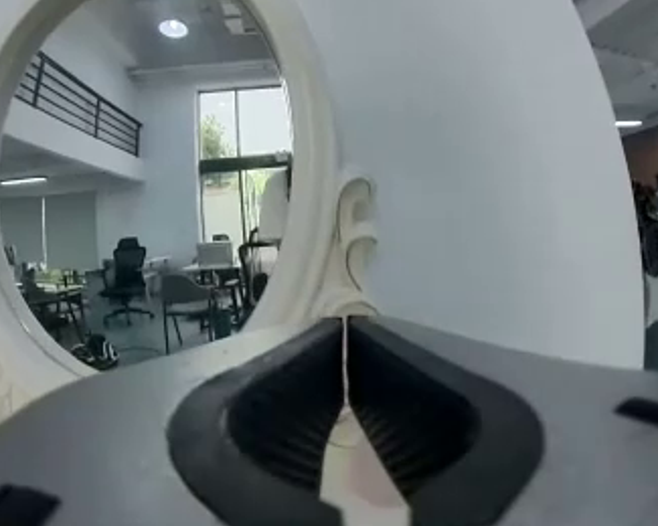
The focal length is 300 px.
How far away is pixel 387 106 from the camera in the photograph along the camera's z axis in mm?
370

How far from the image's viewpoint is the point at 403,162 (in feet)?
1.261

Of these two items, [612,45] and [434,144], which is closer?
[434,144]

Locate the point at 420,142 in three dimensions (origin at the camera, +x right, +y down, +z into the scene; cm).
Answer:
(12.7, -16.0, 38.3)

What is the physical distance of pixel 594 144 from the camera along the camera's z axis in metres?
0.435

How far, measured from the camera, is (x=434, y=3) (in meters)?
0.355

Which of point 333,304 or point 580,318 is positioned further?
point 580,318

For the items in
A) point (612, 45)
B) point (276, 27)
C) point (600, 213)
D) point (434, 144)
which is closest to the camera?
point (276, 27)

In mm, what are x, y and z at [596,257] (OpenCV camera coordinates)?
(480, 24, 458)

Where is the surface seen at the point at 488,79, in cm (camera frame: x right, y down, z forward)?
(26.1, -27.7, 38.6)

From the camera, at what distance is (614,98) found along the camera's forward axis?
2646 mm

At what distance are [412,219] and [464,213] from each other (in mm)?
83

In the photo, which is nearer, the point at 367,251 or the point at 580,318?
the point at 367,251

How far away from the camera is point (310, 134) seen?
298mm

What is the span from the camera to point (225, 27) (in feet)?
1.041

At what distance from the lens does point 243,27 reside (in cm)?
30.7

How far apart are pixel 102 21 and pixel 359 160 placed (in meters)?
0.461

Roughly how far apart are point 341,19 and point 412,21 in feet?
0.383

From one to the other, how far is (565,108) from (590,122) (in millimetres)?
73

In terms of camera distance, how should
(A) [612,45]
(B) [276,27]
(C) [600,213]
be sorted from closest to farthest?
(B) [276,27], (C) [600,213], (A) [612,45]

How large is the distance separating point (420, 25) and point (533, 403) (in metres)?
0.502

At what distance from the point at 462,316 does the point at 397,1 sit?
496mm

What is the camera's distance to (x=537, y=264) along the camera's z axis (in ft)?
1.437
